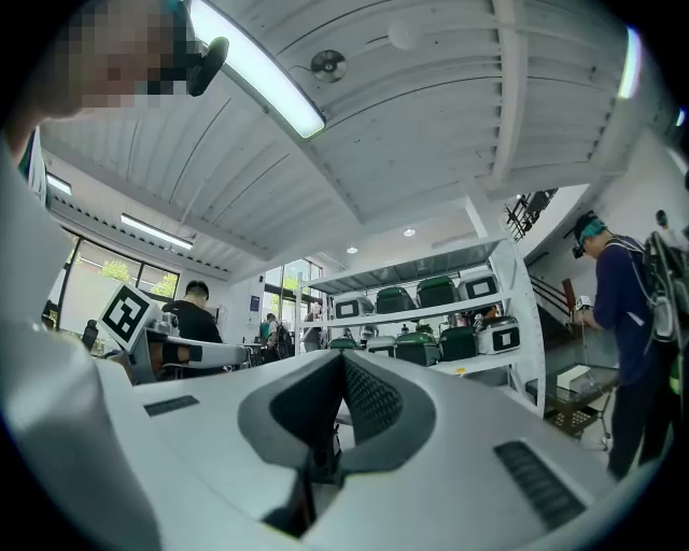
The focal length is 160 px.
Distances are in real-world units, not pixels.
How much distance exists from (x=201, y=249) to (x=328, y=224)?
2.649 meters

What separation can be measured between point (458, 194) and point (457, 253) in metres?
1.004

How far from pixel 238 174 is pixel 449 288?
88.17 inches

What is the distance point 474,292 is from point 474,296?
3.3 centimetres

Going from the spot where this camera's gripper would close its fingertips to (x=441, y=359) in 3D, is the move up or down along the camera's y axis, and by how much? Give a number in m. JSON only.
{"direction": "down", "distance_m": 0.626}

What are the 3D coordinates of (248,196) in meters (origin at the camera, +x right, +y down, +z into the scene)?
(-1.156, -0.888, 1.691)

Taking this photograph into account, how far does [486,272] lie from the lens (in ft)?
3.359

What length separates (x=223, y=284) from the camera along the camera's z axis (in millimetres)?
3609

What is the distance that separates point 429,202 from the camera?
68.98 inches

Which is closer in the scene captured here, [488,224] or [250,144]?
[250,144]

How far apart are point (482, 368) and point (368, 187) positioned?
197.2cm

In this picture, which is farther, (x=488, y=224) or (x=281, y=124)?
(x=488, y=224)

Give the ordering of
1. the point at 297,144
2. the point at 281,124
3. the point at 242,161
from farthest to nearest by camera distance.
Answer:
the point at 242,161 > the point at 297,144 > the point at 281,124

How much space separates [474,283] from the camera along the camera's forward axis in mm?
1055

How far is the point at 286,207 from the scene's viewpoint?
196.4 centimetres

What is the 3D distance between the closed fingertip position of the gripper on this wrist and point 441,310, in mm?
1117

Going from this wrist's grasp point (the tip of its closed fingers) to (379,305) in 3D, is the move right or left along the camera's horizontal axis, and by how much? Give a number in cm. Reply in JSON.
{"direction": "right", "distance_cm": 31.5}

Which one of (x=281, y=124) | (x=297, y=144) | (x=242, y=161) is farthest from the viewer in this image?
(x=242, y=161)

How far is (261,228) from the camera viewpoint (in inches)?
91.07

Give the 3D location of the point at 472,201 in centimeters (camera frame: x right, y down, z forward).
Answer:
(142.5, -76.2, 145.4)

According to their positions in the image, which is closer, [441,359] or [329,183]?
[441,359]

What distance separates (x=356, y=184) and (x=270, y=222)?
1.341 m

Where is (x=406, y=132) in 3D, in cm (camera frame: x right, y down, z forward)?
(55.7, -122.9, 114.2)

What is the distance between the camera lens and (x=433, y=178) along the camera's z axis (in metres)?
1.599

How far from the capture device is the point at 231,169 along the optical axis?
1.313 m

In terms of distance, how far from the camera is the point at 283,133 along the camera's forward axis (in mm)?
966

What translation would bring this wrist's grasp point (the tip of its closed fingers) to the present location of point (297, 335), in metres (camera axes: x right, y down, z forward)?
(-0.445, 0.582, 1.377)
